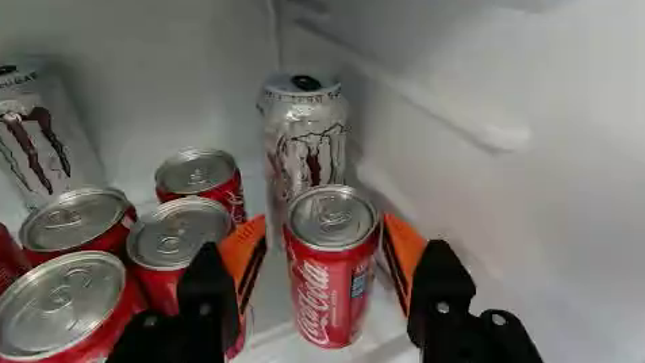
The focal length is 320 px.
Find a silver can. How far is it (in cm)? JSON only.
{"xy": [304, 123], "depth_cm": 20.9}
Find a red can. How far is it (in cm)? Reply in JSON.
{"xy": [330, 285], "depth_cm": 18.1}
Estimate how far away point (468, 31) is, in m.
0.143
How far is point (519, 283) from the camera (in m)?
0.153
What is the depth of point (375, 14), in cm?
19.9
